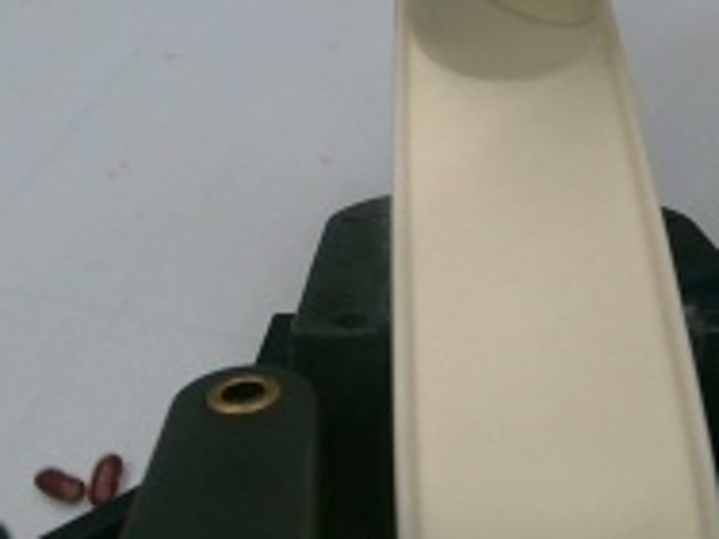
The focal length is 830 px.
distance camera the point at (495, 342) 7.6 cm
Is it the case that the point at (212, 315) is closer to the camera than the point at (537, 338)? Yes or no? no
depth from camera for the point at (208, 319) 27.8 cm
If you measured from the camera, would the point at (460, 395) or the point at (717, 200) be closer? the point at (460, 395)
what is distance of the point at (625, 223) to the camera 8.1 cm
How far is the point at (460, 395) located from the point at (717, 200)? 23.7 cm
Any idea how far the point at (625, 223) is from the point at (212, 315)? 21.3 cm
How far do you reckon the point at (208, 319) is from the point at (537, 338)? 21.3 cm
